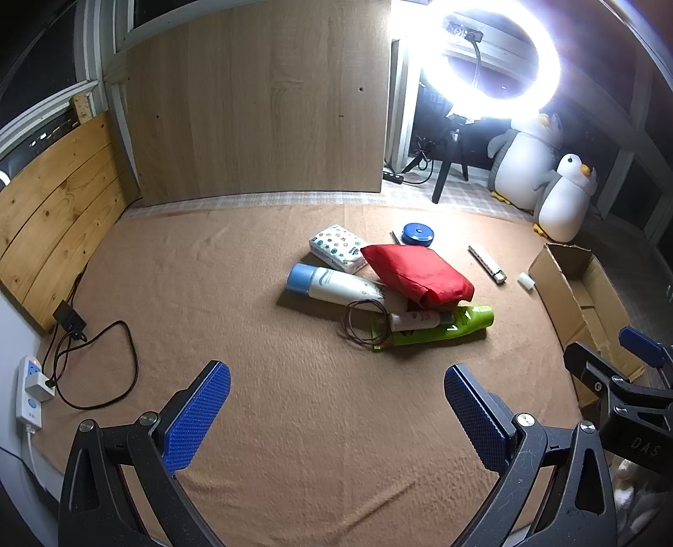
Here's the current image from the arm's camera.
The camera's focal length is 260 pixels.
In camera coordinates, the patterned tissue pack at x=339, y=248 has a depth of 34.5 cm.
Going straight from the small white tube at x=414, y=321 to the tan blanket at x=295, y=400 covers 15.2 cm.
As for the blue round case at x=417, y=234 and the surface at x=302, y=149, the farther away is the surface at x=302, y=149.
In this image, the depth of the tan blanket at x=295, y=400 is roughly 24.3 cm.
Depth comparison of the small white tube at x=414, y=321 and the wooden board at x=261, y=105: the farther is the wooden board.
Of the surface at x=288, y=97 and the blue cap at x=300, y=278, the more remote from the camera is the surface at x=288, y=97.
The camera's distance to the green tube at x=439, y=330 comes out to 27.6 cm.
